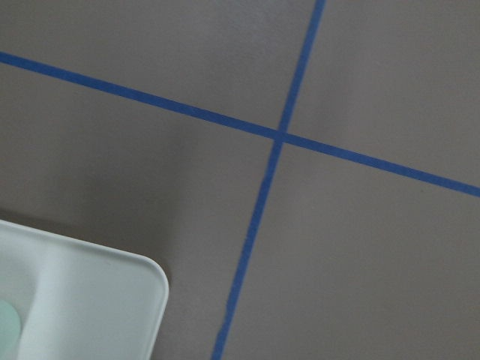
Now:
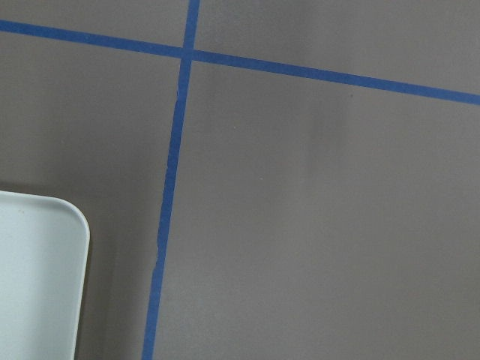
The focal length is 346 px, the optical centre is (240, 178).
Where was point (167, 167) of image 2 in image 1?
[247, 237]
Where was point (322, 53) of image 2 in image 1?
[401, 151]
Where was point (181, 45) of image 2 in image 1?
[275, 128]
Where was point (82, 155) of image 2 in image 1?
[171, 216]
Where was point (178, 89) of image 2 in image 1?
[267, 167]
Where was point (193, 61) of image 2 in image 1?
[284, 143]
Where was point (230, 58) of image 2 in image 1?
[318, 144]
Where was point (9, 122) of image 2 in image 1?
[109, 177]
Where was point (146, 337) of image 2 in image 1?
out of view
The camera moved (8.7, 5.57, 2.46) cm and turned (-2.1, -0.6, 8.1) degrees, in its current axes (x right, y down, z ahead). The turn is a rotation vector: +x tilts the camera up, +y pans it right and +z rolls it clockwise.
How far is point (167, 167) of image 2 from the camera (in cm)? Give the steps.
In image 1: (247, 237)
Lens distortion: small
With the camera's turn undone = (247, 237) rotated by (2.1, 0.6, -8.1) degrees = (258, 222)
Parallax in x = 258 - 167 = 91 px
Pixels from centre = 258 - 240 = 18 px
Depth = (focal length * move right - pixels from centre * move ahead) / parallax = (346 * 8.7 - 18 * 2.46) / 91 = (3010.2 - 44.28) / 91 = 2965.92 / 91 = 32.6 cm
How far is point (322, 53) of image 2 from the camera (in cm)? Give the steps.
In image 1: (401, 151)
Lens distortion: small
With the camera's turn undone = (401, 151) rotated by (2.1, 0.6, -8.1) degrees = (400, 115)
Parallax in x = 400 - 322 = 78 px
Pixels from centre = 400 - 240 = 160 px
Depth = (focal length * move right - pixels from centre * move ahead) / parallax = (346 * 8.7 - 160 * 2.46) / 78 = (3010.2 - 393.6) / 78 = 2616.6 / 78 = 33.5 cm
